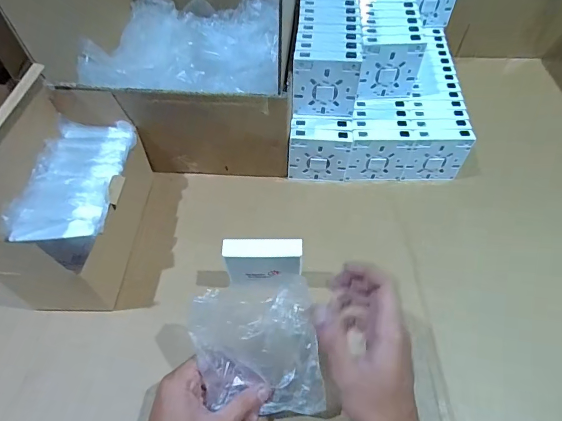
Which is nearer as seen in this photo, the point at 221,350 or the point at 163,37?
the point at 221,350

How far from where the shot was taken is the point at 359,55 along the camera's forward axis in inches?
17.89

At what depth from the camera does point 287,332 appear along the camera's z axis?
0.349 meters

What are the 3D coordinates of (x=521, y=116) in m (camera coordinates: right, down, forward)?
(0.429, -0.168, 0.641)

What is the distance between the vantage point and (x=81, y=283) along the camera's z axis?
0.438 m

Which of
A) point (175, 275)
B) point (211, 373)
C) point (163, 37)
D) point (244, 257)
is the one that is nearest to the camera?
point (211, 373)

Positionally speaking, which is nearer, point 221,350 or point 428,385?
point 221,350

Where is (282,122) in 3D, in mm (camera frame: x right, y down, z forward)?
(2, -114, 478)

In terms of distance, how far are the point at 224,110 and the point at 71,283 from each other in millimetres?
272

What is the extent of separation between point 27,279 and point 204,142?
263 millimetres

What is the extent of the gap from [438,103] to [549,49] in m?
0.399

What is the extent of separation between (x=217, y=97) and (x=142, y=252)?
0.219m

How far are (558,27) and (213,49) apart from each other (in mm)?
666

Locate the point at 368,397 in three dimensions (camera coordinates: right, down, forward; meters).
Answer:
(0.065, 0.138, 0.270)

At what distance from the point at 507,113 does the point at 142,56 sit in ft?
2.052

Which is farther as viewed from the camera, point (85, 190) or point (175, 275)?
point (175, 275)

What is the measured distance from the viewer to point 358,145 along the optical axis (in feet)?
1.664

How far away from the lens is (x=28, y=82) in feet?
1.312

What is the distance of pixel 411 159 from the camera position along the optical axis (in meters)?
0.531

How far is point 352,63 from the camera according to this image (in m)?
0.457

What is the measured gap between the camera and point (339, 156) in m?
0.522

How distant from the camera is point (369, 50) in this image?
1.586 ft

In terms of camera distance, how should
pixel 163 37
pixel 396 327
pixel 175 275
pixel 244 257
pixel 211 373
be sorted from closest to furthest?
pixel 396 327
pixel 211 373
pixel 244 257
pixel 175 275
pixel 163 37
